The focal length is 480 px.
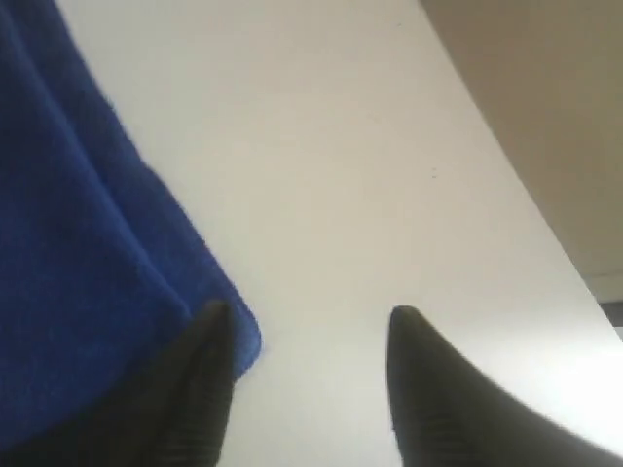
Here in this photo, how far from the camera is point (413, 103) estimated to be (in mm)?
368

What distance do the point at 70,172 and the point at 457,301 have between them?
0.256 m

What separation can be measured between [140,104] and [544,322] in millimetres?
339

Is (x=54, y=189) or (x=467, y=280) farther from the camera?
(x=467, y=280)

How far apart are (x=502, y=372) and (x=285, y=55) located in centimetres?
26.4

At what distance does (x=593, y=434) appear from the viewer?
380 mm

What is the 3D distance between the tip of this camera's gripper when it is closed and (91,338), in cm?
11.6

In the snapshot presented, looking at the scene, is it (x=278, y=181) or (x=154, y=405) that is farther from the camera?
(x=278, y=181)

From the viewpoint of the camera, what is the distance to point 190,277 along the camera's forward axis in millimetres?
218

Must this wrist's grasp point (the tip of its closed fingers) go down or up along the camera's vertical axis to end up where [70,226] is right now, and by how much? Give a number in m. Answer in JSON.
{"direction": "up", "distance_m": 0.026}

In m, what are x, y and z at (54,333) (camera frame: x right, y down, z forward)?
(-0.099, 0.047, 0.188)

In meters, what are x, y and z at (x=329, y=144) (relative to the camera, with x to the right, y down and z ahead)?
(0.012, -0.044, 0.309)

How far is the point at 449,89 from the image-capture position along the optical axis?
400 millimetres

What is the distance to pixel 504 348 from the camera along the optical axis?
351mm

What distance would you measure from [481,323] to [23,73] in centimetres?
31.2

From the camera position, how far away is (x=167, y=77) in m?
0.256

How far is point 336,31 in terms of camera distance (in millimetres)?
340

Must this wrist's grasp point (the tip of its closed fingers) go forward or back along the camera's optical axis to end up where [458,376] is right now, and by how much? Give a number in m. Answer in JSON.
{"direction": "back", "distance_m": 0.036}

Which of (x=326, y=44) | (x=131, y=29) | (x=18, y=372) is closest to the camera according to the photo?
(x=18, y=372)

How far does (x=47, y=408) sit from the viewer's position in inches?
7.10

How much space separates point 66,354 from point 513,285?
1.036 feet

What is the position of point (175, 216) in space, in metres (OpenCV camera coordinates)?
(-0.063, 0.002, 0.224)

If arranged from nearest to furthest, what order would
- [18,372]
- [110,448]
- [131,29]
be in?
[110,448]
[18,372]
[131,29]

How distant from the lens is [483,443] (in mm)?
65

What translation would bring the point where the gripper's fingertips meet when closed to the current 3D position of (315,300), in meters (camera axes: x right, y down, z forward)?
(0.004, 0.018, 0.152)

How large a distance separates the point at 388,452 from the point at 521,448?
0.767 feet

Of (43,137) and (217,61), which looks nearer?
(43,137)
